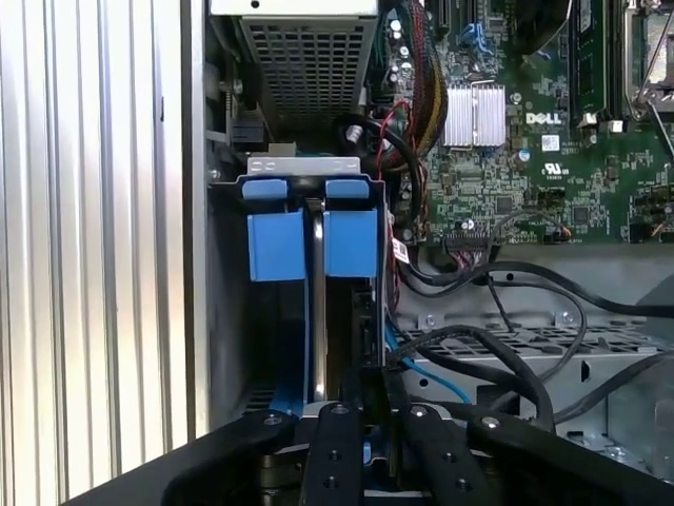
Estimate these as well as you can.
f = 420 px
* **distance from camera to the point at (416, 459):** 8.4 cm
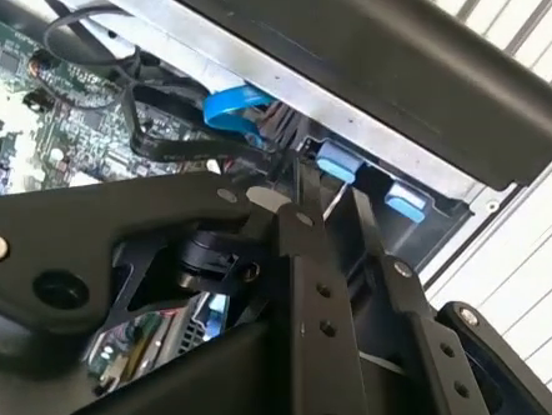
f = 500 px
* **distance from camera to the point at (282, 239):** 10.8 cm
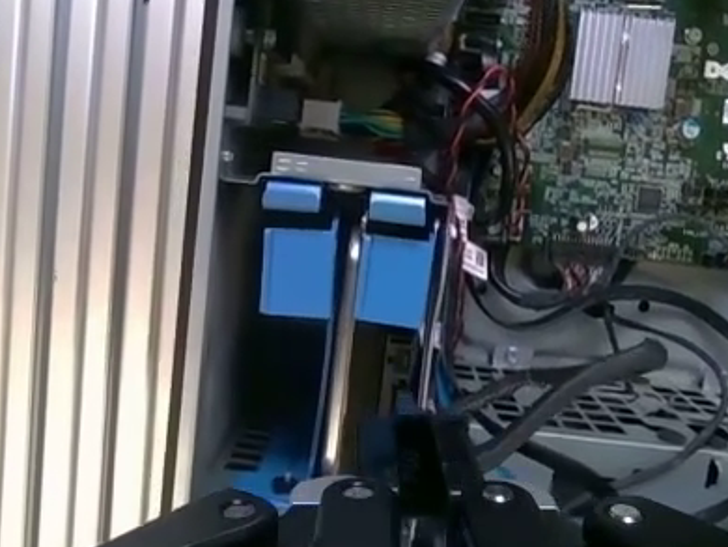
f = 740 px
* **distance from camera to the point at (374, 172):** 21.6 cm
